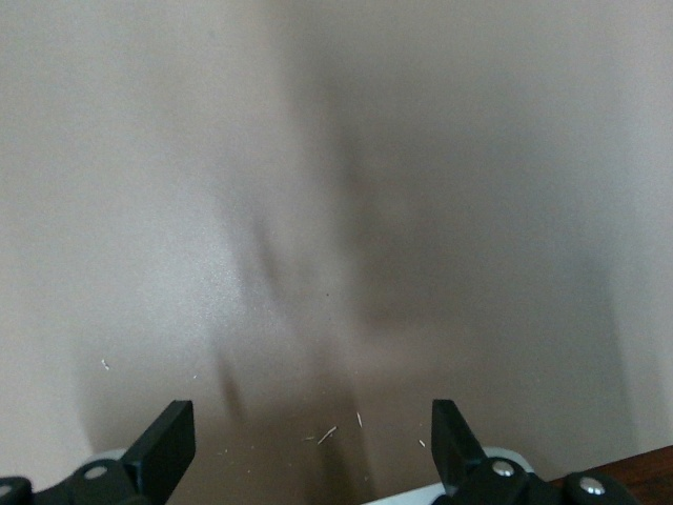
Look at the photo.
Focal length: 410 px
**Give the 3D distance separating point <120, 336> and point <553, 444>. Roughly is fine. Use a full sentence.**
Taking depth into account, point <120, 336> and point <553, 444> are 12 inches apart.

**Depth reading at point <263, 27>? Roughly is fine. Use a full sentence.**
Point <263, 27> appears at a camera distance of 9 inches.

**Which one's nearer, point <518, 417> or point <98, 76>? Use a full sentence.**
Of point <518, 417> and point <98, 76>, the shallower in depth is point <98, 76>.

